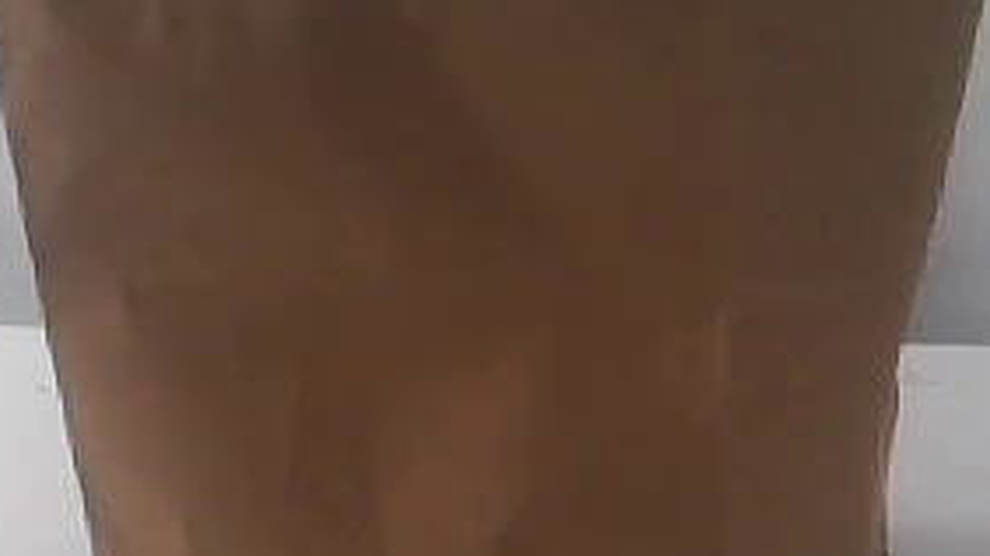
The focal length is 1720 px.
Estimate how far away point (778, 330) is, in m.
0.415
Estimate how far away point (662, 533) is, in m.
0.444
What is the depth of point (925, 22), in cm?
38.0
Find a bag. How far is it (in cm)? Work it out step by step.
Location: (512, 225)
Opposite edges: (3, 112), (919, 275)
Apparent span = sqrt((919 - 3)**2 + (275 - 112)**2) = 930 px
Real span ~ 25.2 cm
Depth = focal length * real span / apparent span = 1720 * 25.2 / 930 = 46.6 cm
